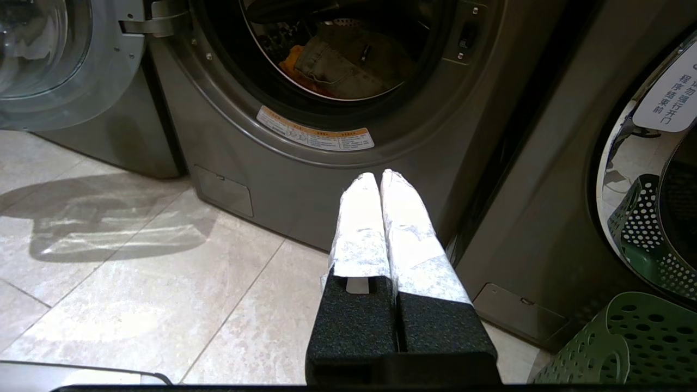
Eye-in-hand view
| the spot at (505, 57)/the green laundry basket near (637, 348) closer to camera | spot at (505, 57) |
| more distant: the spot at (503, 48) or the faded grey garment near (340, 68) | faded grey garment near (340, 68) |
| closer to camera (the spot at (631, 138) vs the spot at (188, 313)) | spot at (631, 138) |
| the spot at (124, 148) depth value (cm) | 93.8 |
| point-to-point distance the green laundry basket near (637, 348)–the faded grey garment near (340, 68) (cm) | 75.2 |
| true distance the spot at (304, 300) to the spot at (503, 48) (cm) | 62.5 |
